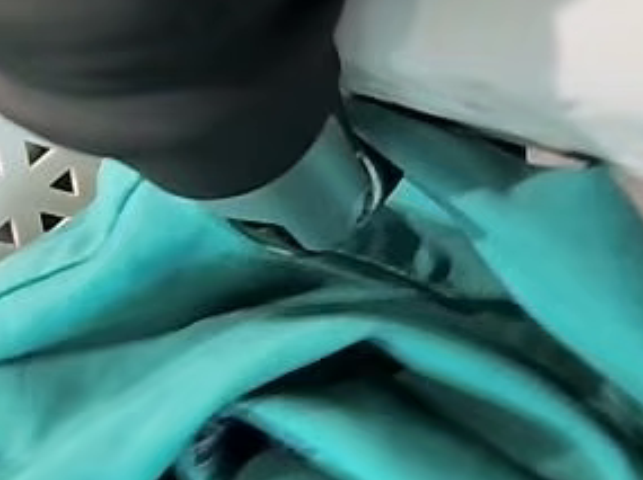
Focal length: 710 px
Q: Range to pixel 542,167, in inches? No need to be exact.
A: 3
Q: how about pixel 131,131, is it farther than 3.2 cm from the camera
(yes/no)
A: yes
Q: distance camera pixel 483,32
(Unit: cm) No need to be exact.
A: 8
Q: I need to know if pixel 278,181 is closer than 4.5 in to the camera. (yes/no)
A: yes
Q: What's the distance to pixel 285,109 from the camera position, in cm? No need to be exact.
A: 7
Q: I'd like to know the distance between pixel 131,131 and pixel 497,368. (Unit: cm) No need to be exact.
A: 6
